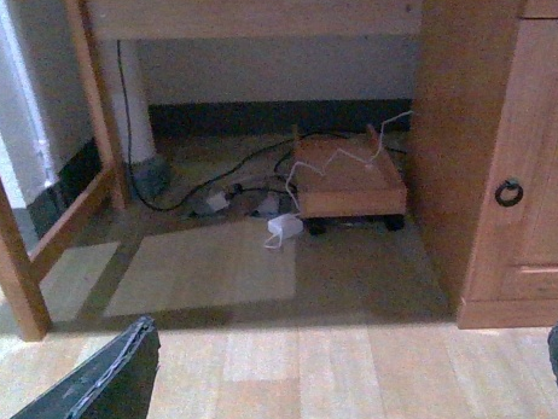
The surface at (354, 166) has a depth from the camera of 51.4 inches.
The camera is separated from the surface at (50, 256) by 38.0 inches.
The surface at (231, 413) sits 28.6 inches from the camera.
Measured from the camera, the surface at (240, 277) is 40.0 inches away.
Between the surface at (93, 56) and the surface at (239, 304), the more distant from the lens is the surface at (93, 56).
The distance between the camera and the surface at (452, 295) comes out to 33.8 inches.
